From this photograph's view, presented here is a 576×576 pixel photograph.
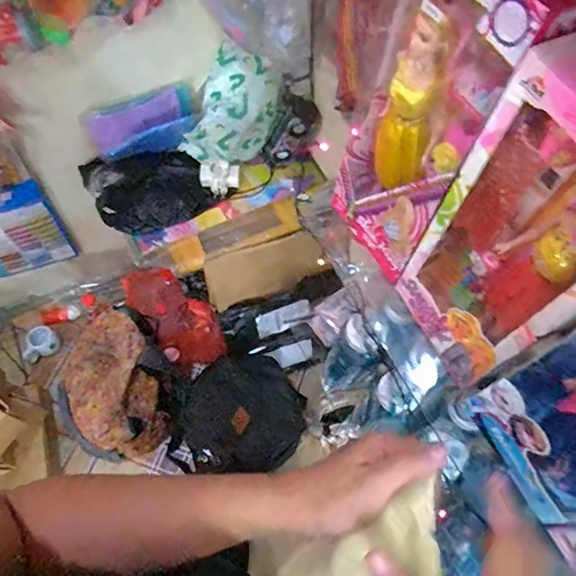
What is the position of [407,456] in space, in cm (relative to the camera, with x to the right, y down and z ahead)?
(8.5, 12.0, 33.4)

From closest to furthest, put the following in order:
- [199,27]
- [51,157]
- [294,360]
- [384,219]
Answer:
1. [384,219]
2. [199,27]
3. [51,157]
4. [294,360]

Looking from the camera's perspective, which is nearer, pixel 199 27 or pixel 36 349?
pixel 199 27

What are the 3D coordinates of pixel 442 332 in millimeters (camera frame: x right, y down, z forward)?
(165, 48, 501)

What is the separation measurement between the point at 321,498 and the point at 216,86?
94.9 cm

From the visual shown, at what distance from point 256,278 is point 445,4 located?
2.756 feet

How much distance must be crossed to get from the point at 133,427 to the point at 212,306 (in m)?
0.388

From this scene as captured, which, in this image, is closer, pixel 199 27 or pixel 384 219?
pixel 384 219

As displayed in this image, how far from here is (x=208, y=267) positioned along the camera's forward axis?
1.083 meters

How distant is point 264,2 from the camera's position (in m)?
0.642

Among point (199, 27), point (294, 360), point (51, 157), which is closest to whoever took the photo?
point (199, 27)

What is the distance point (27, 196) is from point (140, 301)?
0.376m

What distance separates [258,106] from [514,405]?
0.794 m

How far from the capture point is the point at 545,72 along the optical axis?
11.06 inches

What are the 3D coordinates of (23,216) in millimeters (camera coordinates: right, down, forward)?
(-672, -182, 1193)

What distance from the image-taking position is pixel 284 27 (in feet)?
2.223

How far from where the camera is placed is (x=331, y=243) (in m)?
1.108

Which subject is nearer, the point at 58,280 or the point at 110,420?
the point at 110,420

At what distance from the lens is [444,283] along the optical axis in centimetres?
52.6

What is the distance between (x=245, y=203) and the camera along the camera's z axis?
1113 millimetres

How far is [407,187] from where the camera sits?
0.465 meters

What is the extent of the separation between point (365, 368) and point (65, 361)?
1086 millimetres

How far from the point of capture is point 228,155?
106.9 centimetres
